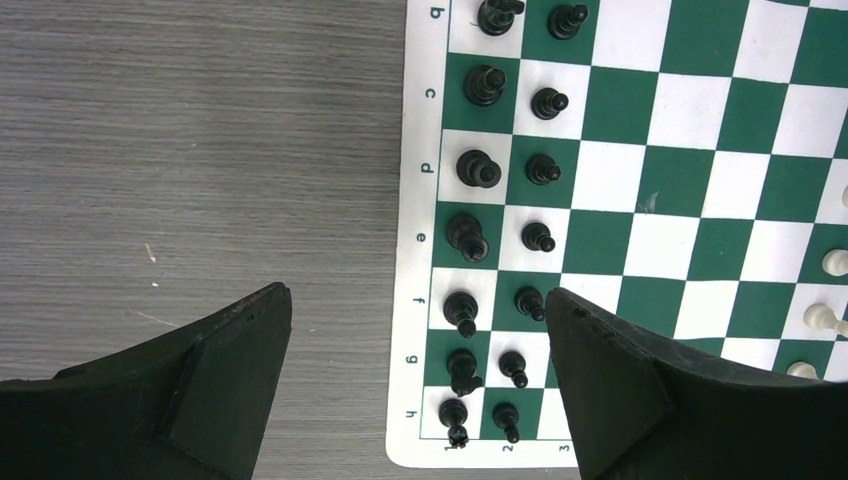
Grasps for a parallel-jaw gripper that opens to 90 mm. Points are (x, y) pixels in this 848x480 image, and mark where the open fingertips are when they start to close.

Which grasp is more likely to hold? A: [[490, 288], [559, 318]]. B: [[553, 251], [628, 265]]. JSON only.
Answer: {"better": "A", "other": "misses"}

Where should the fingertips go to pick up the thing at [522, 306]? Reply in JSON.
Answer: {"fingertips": [[504, 293], [545, 312]]}

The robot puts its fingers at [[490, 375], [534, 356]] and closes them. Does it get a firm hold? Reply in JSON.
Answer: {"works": true}

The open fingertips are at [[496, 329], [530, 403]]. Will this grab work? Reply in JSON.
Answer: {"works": true}

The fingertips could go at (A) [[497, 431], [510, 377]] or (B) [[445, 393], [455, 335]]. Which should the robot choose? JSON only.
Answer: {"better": "B", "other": "misses"}

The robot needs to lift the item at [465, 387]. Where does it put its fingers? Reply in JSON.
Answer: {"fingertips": [[442, 384], [483, 352]]}

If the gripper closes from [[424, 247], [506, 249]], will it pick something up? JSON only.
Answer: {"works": true}

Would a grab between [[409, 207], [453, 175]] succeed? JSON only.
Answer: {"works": false, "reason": "misses"}

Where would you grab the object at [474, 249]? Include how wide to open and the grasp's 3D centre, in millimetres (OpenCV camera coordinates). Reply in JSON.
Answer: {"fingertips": [[458, 258], [474, 213]], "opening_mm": 25, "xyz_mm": [22, -3, 221]}

